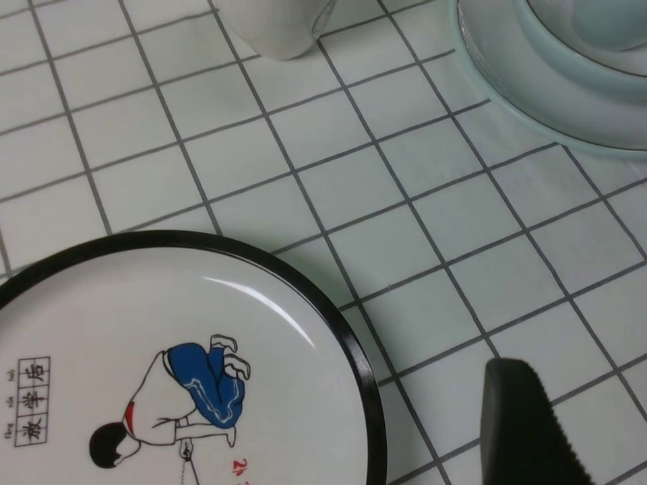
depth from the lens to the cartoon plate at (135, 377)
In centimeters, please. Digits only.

27.2

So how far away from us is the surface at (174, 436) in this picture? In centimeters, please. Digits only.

26.2

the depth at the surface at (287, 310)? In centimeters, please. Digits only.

27.8

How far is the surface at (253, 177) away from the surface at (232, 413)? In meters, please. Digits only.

0.124

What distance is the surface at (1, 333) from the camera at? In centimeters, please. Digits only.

27.3

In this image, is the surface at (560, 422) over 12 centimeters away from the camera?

nope

